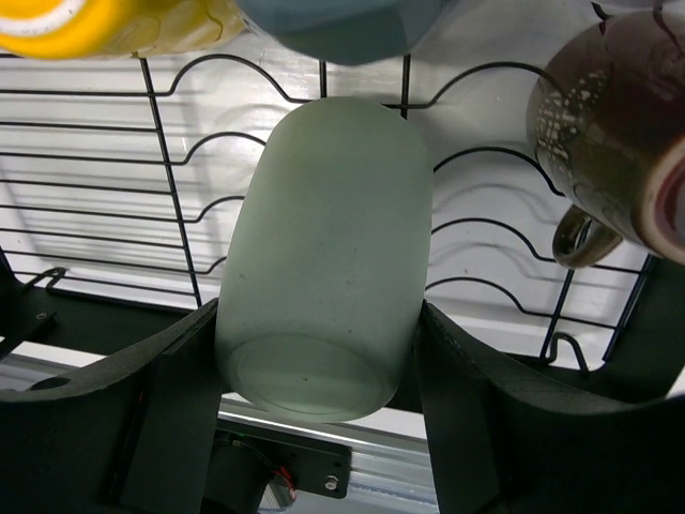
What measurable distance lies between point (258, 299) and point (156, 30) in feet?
0.300

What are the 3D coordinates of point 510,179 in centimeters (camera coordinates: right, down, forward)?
(8.7, -4.1, 21.5)

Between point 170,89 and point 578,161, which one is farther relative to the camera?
point 170,89

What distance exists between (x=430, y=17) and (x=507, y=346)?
0.233 m

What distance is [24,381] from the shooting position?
410mm

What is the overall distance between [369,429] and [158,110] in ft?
0.931

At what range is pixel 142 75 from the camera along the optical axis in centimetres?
22.5

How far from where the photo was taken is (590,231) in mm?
162

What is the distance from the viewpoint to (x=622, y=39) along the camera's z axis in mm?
136

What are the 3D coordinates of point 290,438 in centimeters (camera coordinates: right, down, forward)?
(-4.4, 15.8, 36.8)

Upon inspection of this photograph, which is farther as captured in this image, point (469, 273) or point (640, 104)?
point (469, 273)

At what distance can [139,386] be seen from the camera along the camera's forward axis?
0.258ft

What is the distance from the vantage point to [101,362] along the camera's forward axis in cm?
9.0

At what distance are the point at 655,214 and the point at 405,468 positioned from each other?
32.3 centimetres

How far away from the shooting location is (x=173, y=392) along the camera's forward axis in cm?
9.4

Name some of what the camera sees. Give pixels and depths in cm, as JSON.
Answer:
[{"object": "pale green tumbler", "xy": [333, 237], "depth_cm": 11.2}, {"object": "dark brown mug", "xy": [615, 140], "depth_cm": 11.1}]

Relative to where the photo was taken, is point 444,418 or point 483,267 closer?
point 444,418

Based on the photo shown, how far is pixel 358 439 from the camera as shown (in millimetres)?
355
